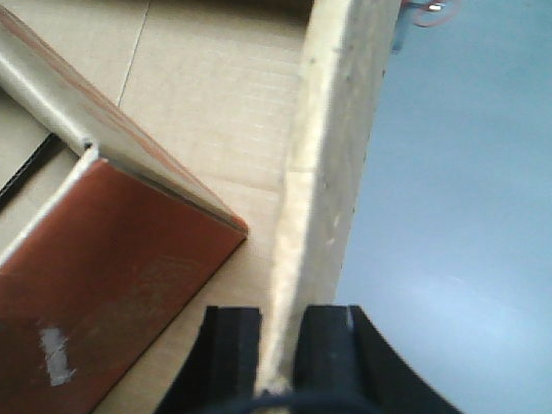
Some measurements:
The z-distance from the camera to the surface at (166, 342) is 279 millimetres.
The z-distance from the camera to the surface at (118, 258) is 217 millimetres.
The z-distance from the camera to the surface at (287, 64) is 290 millimetres.
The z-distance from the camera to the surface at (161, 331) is 278 millimetres.
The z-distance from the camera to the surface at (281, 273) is 115 millimetres.
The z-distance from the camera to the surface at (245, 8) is 308 millimetres.
